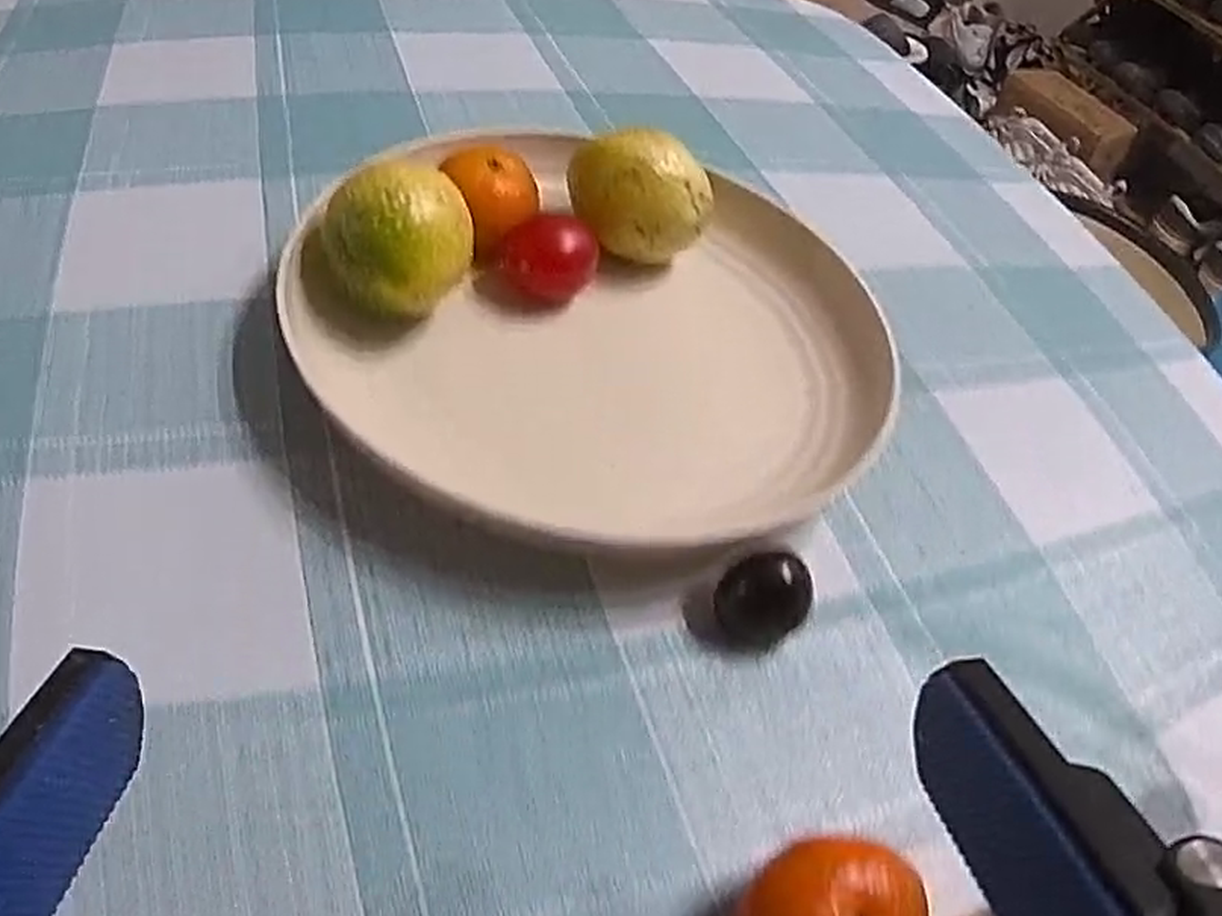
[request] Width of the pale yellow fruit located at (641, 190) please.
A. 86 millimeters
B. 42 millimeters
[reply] B
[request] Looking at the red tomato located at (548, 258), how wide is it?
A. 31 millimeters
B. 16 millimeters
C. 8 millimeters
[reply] A
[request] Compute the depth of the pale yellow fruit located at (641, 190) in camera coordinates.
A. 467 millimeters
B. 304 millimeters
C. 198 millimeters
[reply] B
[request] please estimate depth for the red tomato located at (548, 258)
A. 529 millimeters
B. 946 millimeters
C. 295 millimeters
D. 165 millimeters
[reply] C
